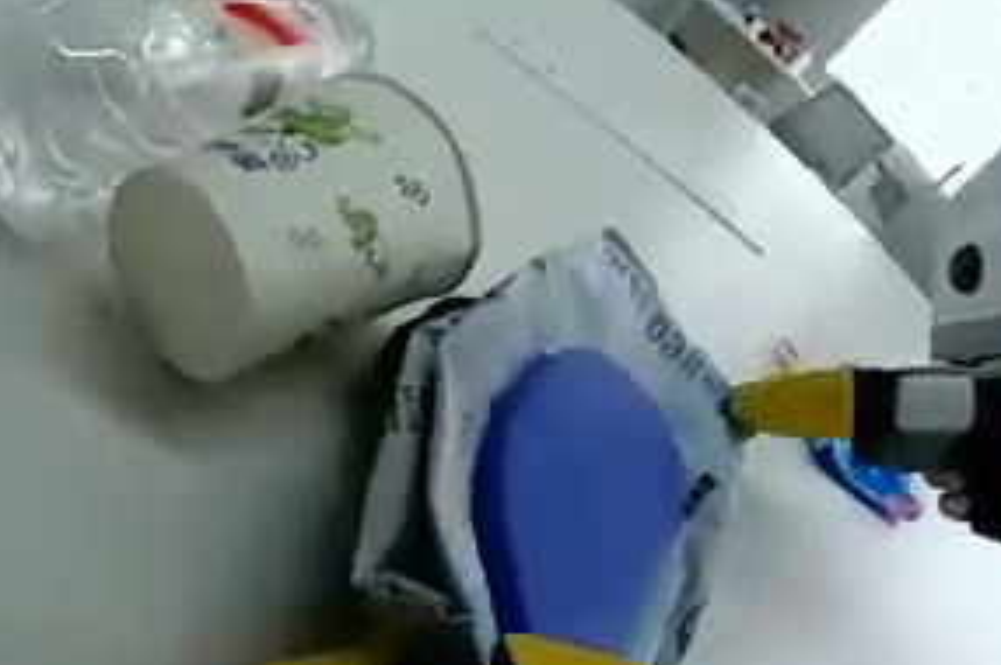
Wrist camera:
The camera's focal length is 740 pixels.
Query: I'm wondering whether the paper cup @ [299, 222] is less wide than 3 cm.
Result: nope
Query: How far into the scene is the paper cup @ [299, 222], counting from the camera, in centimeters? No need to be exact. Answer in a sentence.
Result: Seen from the camera, the paper cup @ [299, 222] lies at a depth of 16 cm.
